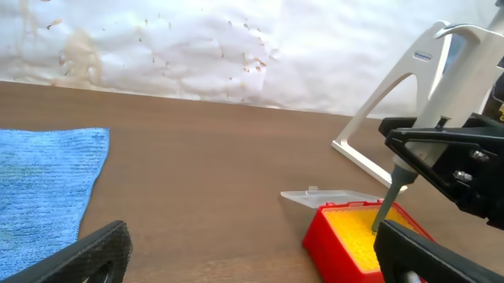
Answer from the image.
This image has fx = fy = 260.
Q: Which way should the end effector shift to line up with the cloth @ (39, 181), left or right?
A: left
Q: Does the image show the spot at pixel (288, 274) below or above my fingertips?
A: below
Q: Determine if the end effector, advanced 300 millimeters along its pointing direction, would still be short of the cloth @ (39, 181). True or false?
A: false
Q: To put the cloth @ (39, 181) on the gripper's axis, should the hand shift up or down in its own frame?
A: down
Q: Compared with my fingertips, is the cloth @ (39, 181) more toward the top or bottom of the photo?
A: top
